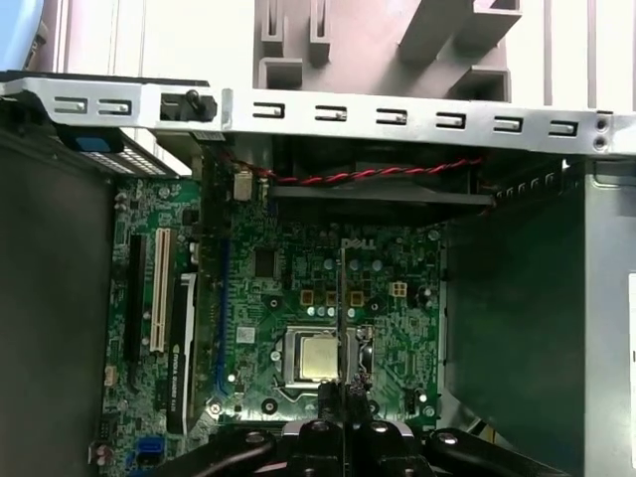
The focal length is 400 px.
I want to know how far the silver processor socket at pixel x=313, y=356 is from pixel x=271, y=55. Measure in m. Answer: Looks like 0.230 metres.
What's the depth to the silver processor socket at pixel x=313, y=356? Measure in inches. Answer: Estimated at 11.2 inches.
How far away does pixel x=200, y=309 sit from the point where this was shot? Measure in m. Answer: That's 0.222 metres.
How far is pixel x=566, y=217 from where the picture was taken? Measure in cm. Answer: 17.1 centimetres, roughly.
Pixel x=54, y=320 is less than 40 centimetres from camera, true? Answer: Yes.
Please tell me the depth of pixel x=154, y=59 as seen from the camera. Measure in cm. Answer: Roughly 30.9 centimetres.
